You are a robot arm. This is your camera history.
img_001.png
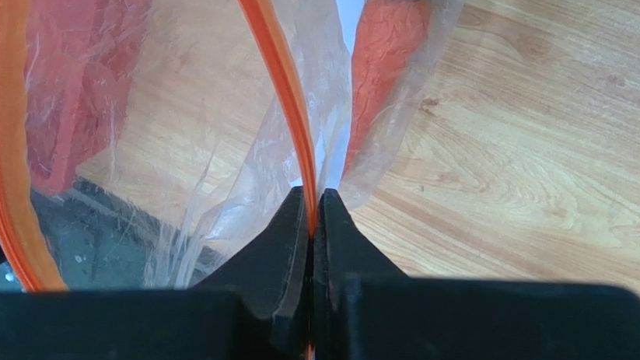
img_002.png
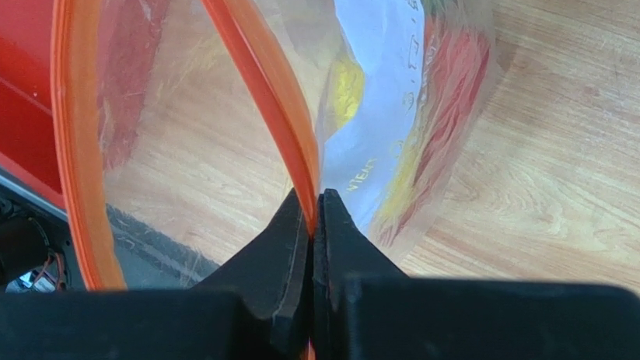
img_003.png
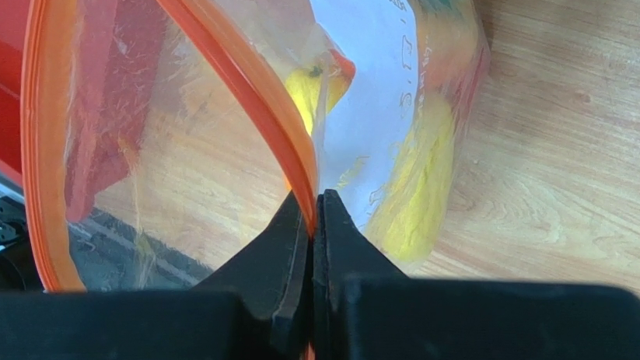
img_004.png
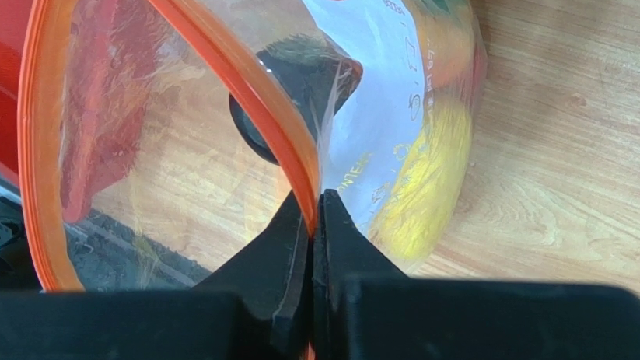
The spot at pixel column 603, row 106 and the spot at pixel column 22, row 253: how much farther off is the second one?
My estimate is 238 mm.
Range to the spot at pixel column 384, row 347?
It's about 33 mm away.
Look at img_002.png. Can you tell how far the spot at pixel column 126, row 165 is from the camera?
It's about 484 mm away.
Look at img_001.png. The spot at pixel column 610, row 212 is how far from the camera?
316 mm, roughly.
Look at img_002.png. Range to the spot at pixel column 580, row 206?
334 mm.
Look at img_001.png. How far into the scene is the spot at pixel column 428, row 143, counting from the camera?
About 342 mm.
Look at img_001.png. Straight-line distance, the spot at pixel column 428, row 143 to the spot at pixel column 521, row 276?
approx 114 mm
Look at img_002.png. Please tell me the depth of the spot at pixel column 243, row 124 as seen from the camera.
About 415 mm.
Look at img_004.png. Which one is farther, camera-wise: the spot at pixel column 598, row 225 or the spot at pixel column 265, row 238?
The farther one is the spot at pixel column 598, row 225.
